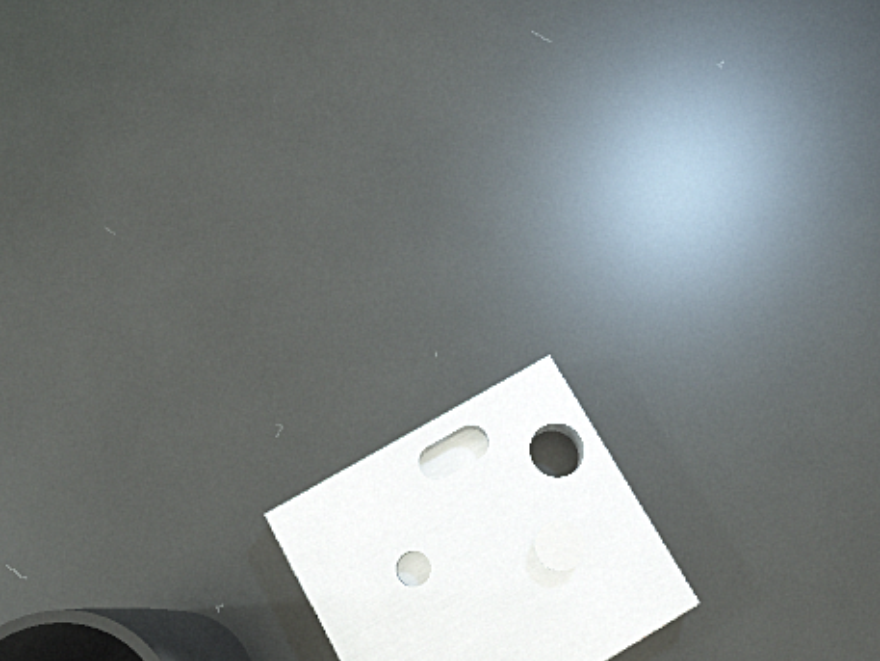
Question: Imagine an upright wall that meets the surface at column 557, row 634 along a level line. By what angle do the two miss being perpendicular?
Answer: 0 deg.

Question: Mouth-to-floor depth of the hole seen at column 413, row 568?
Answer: 0.9 cm.

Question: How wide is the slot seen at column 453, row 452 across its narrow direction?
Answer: 1.2 cm.

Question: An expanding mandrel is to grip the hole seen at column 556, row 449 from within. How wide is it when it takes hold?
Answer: 1.9 cm.

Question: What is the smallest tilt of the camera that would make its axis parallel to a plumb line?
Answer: 15 deg.

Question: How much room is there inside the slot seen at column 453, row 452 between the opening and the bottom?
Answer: 1.0 cm.

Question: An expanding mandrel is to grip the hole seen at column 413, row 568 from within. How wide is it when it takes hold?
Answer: 1.2 cm.

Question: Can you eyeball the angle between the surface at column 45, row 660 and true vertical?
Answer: 2 deg.

